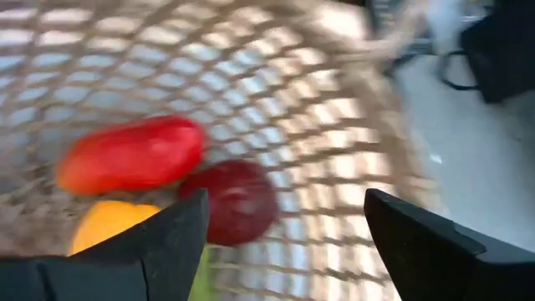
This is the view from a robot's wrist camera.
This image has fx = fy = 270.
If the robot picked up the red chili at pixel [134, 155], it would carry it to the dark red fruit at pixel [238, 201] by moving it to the right in the frame.
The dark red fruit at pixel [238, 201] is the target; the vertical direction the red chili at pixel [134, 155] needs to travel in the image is down.
